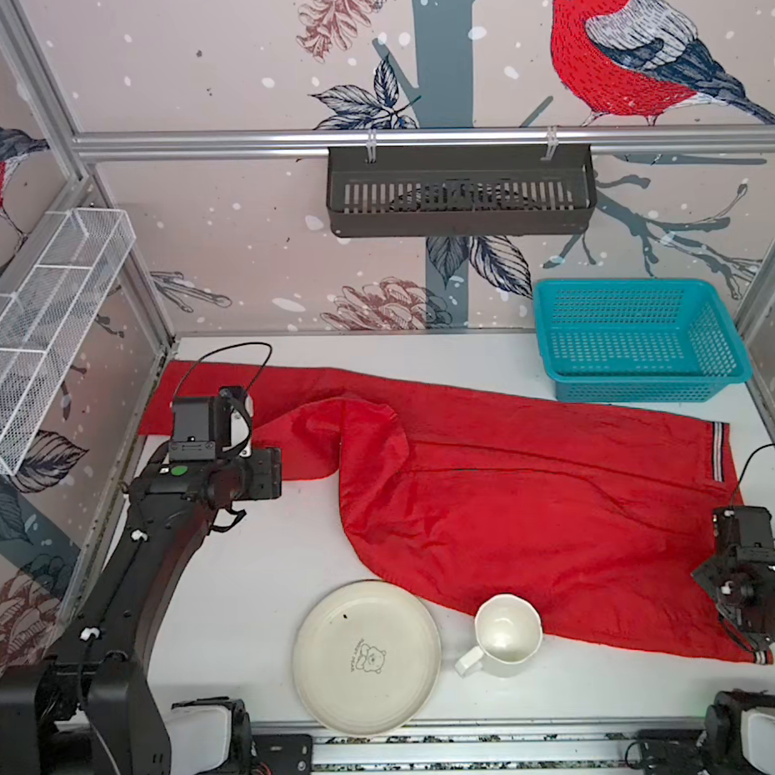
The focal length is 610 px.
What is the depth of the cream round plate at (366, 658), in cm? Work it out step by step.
Real size ≈ 20.7 cm
Edge pixels: (299, 624), (434, 692)
Size in the image = sqrt((434 - 299)^2 + (692 - 624)^2) = 151 px
Depth = focal length * real size / size in the image = 610 * 20.7 / 151 = 83.6 cm
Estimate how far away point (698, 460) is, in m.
1.028
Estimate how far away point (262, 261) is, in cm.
117.4
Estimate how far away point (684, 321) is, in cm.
122.1
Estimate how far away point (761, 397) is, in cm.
119.3
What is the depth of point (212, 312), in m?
1.263
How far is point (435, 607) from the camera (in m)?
0.867
